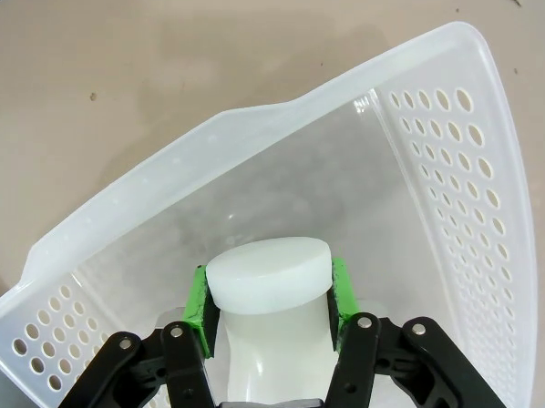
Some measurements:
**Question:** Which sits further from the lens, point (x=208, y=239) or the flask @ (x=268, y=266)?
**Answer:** Point (x=208, y=239)

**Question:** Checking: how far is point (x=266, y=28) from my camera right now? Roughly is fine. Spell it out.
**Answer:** Thirteen centimetres

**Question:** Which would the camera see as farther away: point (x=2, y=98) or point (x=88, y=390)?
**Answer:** Point (x=2, y=98)

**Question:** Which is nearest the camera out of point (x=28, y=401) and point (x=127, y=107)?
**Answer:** Point (x=127, y=107)

